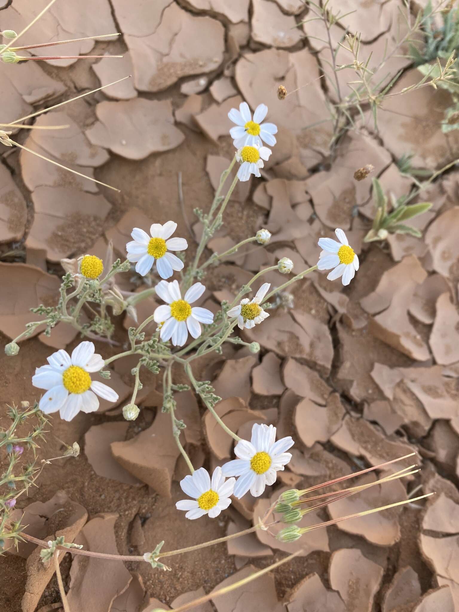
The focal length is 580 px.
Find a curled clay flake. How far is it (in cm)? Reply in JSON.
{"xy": [136, 127], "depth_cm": 28.0}
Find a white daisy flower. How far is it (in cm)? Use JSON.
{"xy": [71, 382], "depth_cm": 18.5}
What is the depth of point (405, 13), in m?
0.328
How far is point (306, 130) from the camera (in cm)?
30.9
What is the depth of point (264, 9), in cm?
31.0
